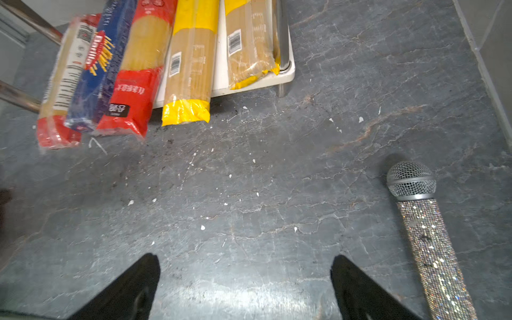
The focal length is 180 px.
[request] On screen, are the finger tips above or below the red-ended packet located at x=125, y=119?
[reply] below
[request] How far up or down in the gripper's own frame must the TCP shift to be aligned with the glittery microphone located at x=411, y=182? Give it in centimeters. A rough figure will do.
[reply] 4 centimeters down
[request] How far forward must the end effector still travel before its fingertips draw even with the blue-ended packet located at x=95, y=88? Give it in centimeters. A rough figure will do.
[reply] 26 centimeters
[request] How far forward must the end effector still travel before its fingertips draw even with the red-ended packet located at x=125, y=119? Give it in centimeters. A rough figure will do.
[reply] 22 centimeters
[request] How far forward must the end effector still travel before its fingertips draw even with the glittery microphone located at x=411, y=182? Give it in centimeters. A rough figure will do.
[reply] 13 centimeters
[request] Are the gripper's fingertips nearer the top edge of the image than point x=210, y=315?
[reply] yes
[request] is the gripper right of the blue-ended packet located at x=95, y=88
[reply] yes
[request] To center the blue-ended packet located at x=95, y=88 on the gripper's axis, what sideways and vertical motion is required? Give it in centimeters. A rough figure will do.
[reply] 25 centimeters left / 5 centimeters up
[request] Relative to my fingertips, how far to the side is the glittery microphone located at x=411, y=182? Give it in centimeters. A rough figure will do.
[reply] 22 centimeters right
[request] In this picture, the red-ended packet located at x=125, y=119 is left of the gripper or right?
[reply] left
